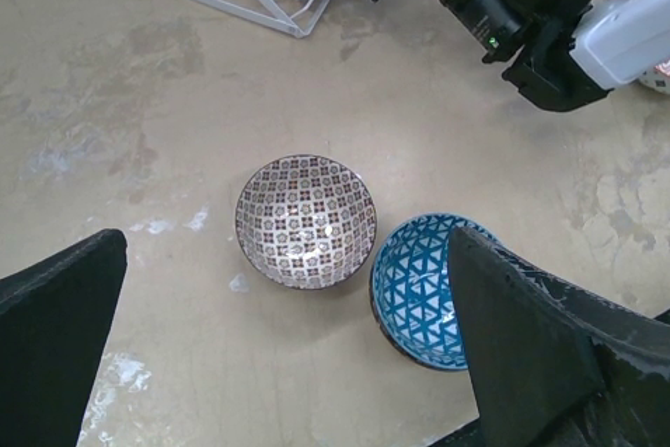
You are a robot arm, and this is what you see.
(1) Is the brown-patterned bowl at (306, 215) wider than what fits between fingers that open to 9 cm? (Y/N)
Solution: Y
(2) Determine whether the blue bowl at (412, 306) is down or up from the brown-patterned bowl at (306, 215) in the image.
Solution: down
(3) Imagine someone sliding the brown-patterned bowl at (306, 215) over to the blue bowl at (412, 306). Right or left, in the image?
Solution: right
